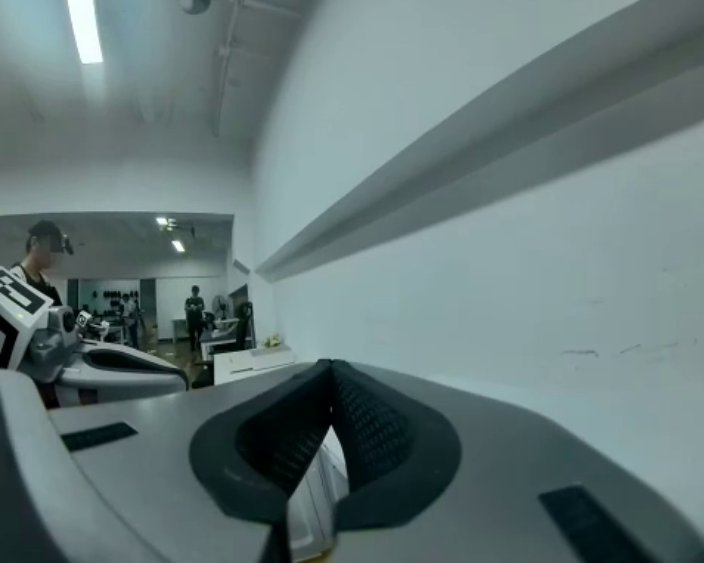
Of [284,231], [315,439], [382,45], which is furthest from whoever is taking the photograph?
[284,231]

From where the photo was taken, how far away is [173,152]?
1.757 meters

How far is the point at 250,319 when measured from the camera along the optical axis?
2.083 metres

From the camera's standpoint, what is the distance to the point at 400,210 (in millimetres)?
716

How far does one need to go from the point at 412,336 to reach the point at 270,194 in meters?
1.332

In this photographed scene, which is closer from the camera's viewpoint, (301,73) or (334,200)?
(334,200)

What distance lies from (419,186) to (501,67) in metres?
0.401

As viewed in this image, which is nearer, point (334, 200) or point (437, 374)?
point (437, 374)

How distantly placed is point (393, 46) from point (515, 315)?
2.491 ft

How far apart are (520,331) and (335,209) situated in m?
0.693

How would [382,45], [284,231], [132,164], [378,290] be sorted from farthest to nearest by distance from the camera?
[132,164]
[284,231]
[378,290]
[382,45]

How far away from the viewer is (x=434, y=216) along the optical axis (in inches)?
24.05

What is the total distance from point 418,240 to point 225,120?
2.501 metres

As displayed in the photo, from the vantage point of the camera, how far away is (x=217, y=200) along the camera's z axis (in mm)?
2012

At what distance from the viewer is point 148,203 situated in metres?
1.607

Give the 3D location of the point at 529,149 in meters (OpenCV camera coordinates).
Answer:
(0.397, -0.270, 0.371)

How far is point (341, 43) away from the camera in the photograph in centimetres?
59.6

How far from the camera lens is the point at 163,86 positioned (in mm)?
1252

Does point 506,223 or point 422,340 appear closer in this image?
point 506,223

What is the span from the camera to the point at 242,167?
218.4 cm

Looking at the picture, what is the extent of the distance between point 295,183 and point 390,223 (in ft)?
1.941

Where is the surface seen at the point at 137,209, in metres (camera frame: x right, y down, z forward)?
(-2.091, -0.642, 1.548)

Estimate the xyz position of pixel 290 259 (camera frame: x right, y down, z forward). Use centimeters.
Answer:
(-46.4, -16.1, 162.5)
